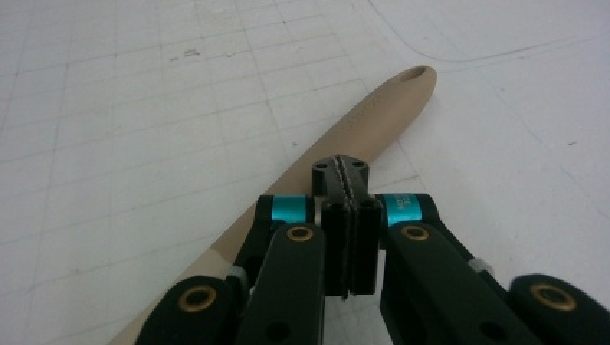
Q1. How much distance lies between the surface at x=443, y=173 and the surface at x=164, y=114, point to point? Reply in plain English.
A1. Around 12.2 centimeters, point to point.

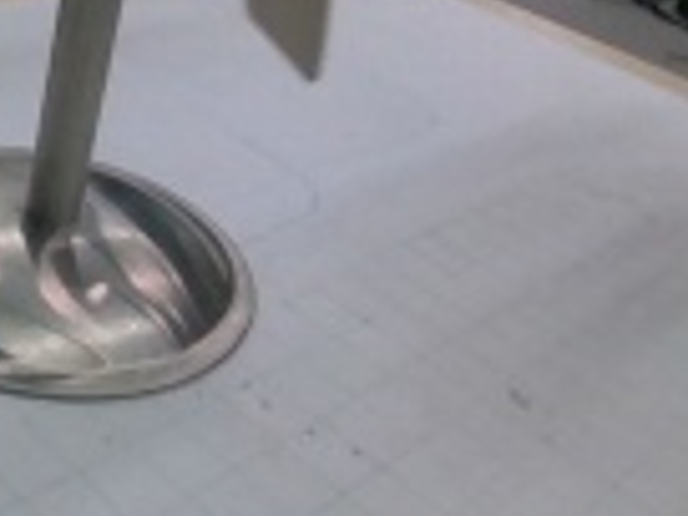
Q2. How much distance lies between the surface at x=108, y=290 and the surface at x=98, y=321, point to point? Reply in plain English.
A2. Around 1.6 centimeters, point to point.

